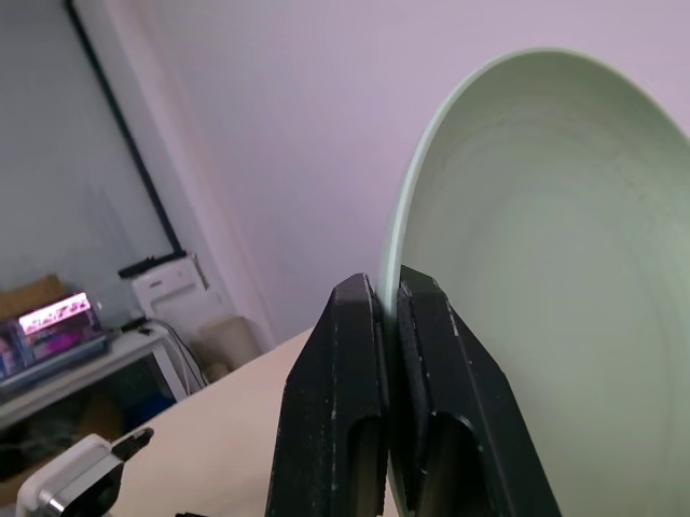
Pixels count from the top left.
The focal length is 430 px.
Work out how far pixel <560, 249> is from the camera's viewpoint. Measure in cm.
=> 15.1 cm or so.
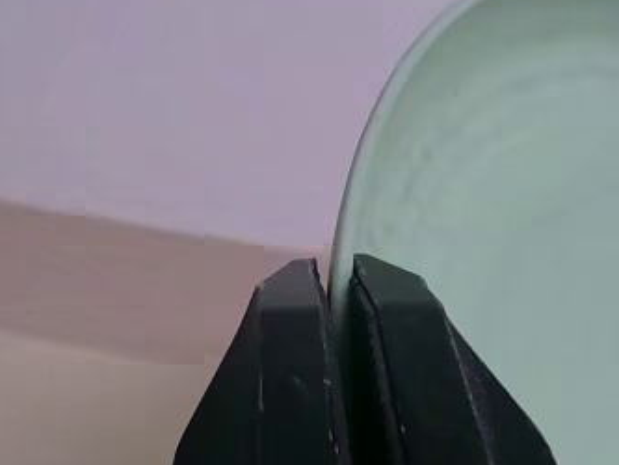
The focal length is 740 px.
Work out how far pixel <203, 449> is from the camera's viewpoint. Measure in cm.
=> 6.5 cm or so.
